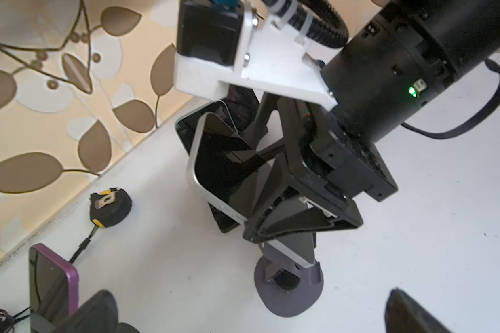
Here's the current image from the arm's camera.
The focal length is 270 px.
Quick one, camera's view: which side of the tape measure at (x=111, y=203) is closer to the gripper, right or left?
right
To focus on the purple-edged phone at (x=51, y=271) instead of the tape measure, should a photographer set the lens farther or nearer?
nearer
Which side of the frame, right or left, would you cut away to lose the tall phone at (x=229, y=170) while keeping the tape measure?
right
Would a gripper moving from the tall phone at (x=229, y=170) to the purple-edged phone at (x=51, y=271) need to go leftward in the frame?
yes
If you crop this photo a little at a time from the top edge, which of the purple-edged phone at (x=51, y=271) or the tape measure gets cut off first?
the tape measure
